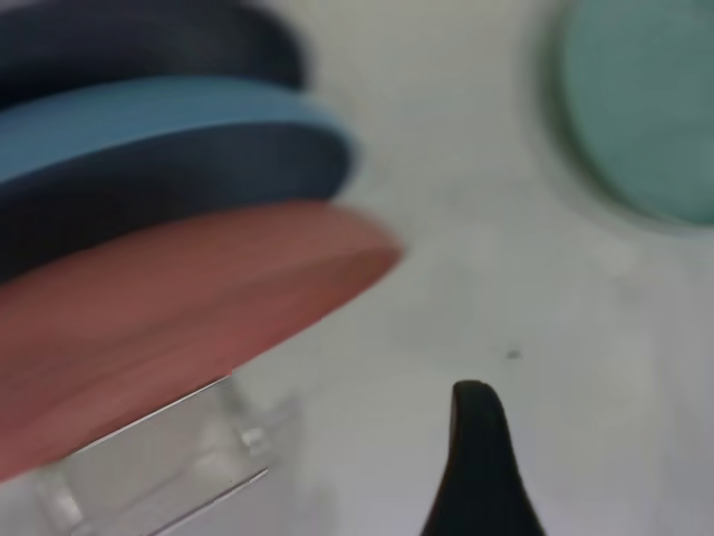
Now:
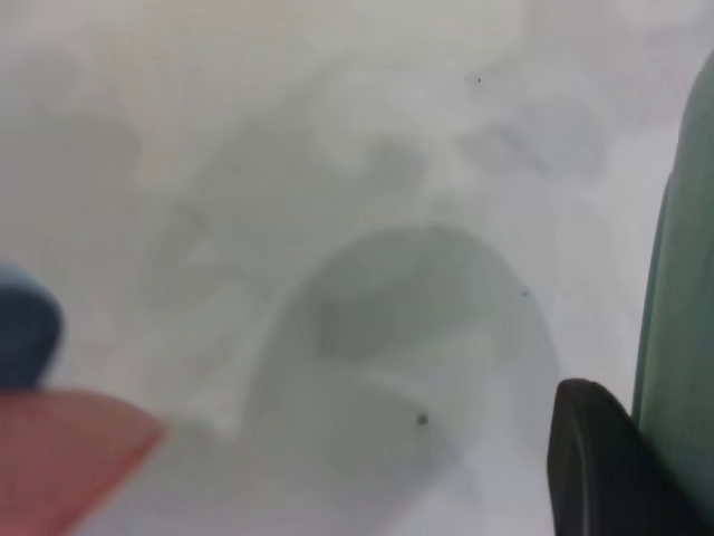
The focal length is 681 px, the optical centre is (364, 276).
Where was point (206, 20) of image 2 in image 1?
[413, 26]
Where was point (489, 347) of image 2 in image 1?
[578, 320]
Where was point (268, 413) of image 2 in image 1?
[405, 325]
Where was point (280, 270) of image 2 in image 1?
[432, 223]
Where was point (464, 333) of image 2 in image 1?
[561, 304]
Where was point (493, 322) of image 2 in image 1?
[585, 301]
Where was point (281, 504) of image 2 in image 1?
[404, 391]
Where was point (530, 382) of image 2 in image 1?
[605, 354]
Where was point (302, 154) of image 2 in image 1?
[464, 140]
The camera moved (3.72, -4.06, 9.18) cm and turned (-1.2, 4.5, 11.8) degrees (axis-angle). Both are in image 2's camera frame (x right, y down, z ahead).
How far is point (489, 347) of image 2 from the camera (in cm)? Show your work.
In image 1: (578, 320)
Lens distortion: small
With the camera's turn undone = (578, 320) rotated by (1.2, -4.5, -11.8) degrees = (524, 267)
Shift in y = 267 - 347 = -80 px
Pixels from centre = 267 - 276 = -9 px
Depth = (focal length · move down - pixels from centre · move ahead) / shift = (681 · (-4.06) - (-9) · 9.18) / (-80) = (-2764.86 - (-82.62)) / (-80) = -2682.24 / (-80) = 33.5 cm
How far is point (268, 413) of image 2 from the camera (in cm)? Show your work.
In image 1: (405, 325)
Lens distortion: small
With the camera's turn undone = (405, 325) rotated by (1.2, -4.5, -11.8) degrees = (359, 307)
Shift in y = 307 - 413 = -106 px
Pixels from centre = 307 - 276 = 31 px
Depth = (focal length · move down - pixels from centre · move ahead) / shift = (681 · (-4.06) - 31 · 9.18) / (-106) = (-2764.86 - 284.58) / (-106) = -3049.44 / (-106) = 28.8 cm
